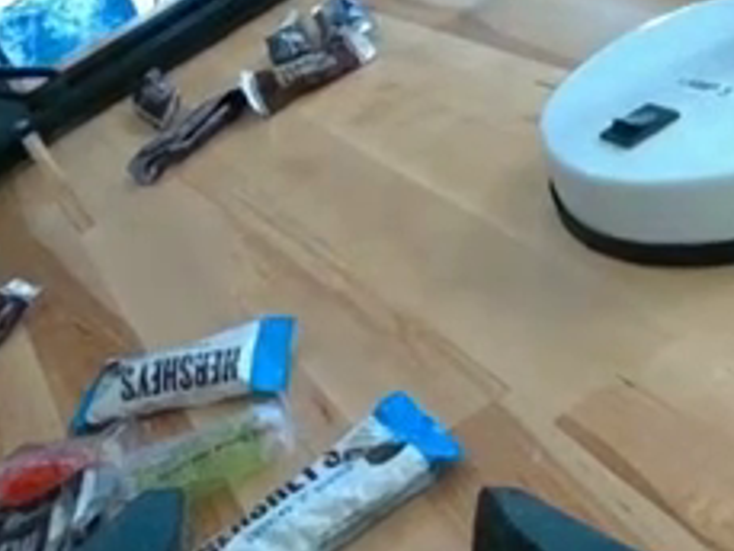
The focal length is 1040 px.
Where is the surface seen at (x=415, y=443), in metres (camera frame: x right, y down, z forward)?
(0.013, 0.049, 0.304)

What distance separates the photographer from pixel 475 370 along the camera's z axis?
0.34 meters

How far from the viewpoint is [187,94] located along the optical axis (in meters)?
0.67

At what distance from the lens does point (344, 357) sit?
1.218 ft

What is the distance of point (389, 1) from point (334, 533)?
43.9cm

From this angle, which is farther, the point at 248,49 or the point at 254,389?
the point at 248,49

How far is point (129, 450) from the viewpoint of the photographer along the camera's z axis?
36.4 cm

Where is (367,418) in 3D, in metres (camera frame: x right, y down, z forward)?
(-0.001, 0.047, 0.340)

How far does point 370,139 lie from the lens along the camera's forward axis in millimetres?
508

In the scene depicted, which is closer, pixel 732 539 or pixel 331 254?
pixel 732 539

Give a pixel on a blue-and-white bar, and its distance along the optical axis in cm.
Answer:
(312,510), 29.2 cm

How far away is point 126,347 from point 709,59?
25.0cm

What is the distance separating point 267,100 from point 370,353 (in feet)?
0.85

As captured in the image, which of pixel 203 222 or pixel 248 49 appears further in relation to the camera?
pixel 248 49

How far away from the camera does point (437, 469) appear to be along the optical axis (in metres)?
0.30

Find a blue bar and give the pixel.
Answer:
(193, 370)

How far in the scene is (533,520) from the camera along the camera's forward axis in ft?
0.32

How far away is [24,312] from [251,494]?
22.7cm

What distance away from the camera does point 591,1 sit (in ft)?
1.76
